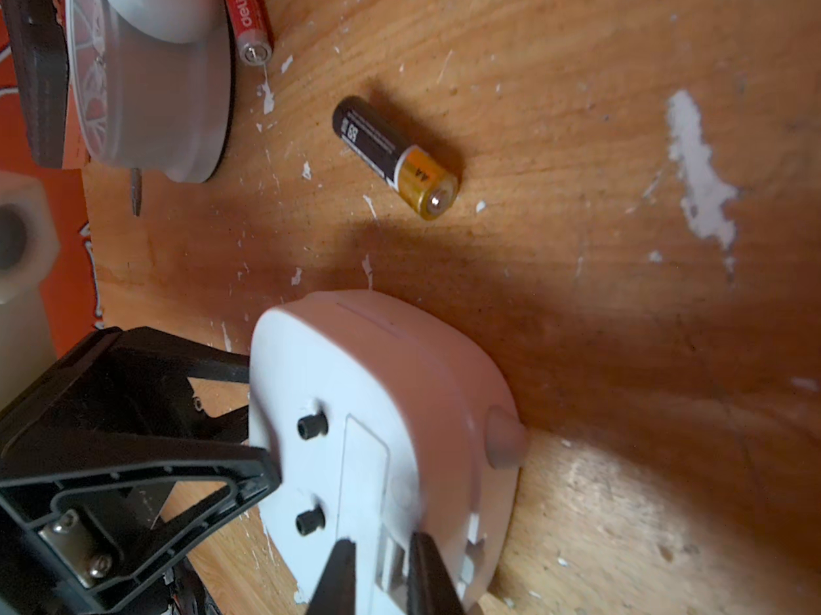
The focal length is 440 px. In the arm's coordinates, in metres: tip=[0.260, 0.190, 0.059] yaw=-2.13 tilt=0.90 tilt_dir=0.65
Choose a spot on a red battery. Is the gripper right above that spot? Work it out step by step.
Red battery: at (251, 31)
Where the gripper would land: (459, 516)
Gap right in the picture ≈ -0.125 m
Gap up in the picture ≈ 0.139 m
Picture right, in the arm's axes = (cos(yaw), sin(yaw)) = (cos(-2.13), sin(-2.13)) = (-0.531, -0.848)
Picture up, in the arm's axes = (-sin(yaw), cos(yaw)) = (0.848, -0.531)
Move = gap right * picture right + gap up * picture up = -0.125 * (-0.531, -0.848) + 0.139 * (0.848, -0.531) = (0.184, 0.032) m
Goal = tip + move = (0.260, 0.190) + (0.184, 0.032) = (0.444, 0.222) m
Length of the move = sqrt(0.184^2 + 0.032^2) = 0.187 m
Lined up (within 0.02 m)? 0.187 >= 0.02, so no
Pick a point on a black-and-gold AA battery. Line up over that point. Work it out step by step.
Black-and-gold AA battery: at (421, 181)
Where the gripper would land: (459, 516)
Gap right in the picture ≈ -0.024 m
Gap up in the picture ≈ 0.077 m
Picture right, in the arm's axes = (cos(yaw), sin(yaw)) = (cos(-2.13), sin(-2.13)) = (-0.531, -0.848)
Picture up, in the arm's axes = (-sin(yaw), cos(yaw)) = (0.848, -0.531)
Move = gap right * picture right + gap up * picture up = -0.024 * (-0.531, -0.848) + 0.077 * (0.848, -0.531) = (0.078, -0.021) m
Goal = tip + move = (0.260, 0.190) + (0.078, -0.021) = (0.338, 0.169) m
Length of the move = sqrt(0.078^2 + (-0.021)^2) = 0.081 m
Lined up before the move (within 0.02 m)? 0.081 >= 0.02, so no
